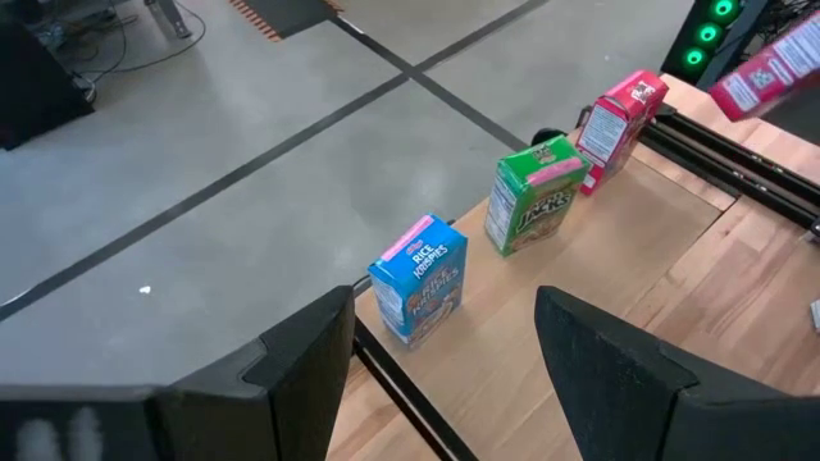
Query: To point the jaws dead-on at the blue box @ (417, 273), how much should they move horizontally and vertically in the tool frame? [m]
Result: The in-plane displacement from the gripper axis to the blue box @ (417, 273) amounts to 0.008m to the left and 0.079m down.
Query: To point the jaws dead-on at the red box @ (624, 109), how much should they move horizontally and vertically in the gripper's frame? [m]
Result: The in-plane displacement from the gripper axis to the red box @ (624, 109) amounts to 0.194m to the right and 0.032m up.
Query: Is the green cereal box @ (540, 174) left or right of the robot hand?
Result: Right, no doubt.
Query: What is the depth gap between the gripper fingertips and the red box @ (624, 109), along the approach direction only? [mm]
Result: 321mm more.
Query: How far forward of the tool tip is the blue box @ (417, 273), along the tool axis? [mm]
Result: 186mm along the approach axis.
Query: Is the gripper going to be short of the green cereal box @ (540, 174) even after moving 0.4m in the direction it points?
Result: no
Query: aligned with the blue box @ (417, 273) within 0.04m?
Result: no
